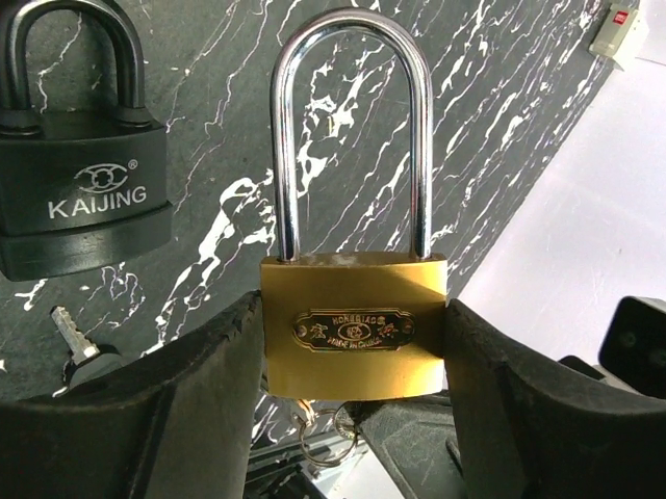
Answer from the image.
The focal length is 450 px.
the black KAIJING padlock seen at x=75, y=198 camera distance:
14.7 cm
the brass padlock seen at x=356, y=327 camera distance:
13.6 cm
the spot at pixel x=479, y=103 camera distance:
38.5 cm
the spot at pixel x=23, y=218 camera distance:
14.2 cm
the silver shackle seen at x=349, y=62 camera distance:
24.3 cm
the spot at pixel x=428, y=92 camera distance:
12.5 cm
